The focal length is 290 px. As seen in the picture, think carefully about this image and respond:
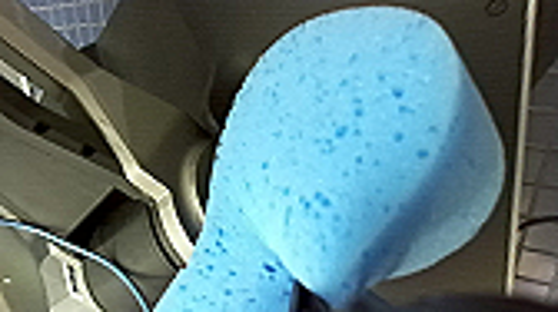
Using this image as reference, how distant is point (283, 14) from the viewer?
219 mm

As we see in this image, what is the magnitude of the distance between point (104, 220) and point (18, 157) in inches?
3.10

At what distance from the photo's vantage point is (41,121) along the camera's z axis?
18.2 cm

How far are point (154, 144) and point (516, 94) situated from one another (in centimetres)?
22.3

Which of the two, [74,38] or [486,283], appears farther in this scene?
[74,38]

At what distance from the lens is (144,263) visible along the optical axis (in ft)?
0.676

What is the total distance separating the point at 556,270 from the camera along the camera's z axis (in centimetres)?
42.0

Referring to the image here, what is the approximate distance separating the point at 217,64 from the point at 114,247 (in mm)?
170

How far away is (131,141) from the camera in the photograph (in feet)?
0.630

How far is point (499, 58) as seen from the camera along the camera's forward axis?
0.530 feet

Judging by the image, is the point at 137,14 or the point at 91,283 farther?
the point at 137,14

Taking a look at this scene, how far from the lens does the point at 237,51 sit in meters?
0.248

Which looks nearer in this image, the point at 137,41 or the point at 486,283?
the point at 486,283

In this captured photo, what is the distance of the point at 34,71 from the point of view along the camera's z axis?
0.203 m

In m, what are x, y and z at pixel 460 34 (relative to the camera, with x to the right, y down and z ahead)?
(0.110, -0.072, 0.167)

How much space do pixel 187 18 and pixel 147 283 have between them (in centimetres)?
23.1

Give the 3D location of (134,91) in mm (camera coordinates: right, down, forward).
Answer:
(-104, -52, 221)
